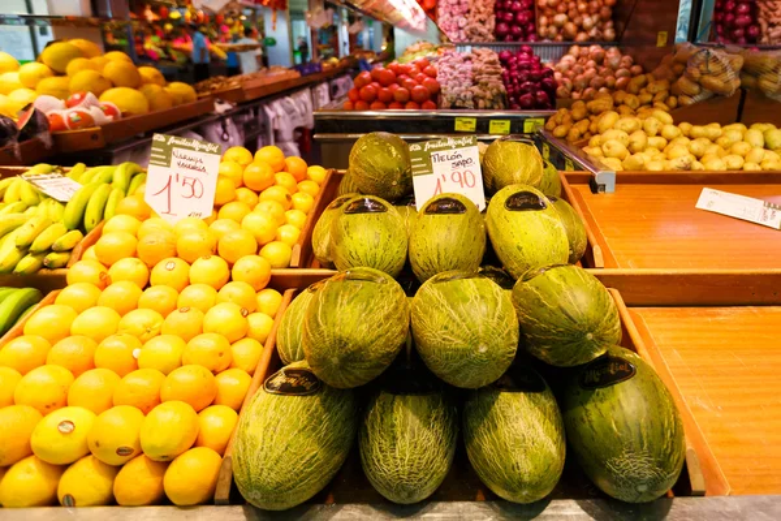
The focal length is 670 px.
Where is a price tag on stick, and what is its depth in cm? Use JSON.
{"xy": [182, 177], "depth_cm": 168.6}
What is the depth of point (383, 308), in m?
0.928
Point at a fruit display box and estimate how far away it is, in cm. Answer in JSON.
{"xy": [461, 466], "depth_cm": 103.1}
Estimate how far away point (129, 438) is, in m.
1.002
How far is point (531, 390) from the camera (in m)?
0.965
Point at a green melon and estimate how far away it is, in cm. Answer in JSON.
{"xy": [624, 427], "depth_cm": 91.4}
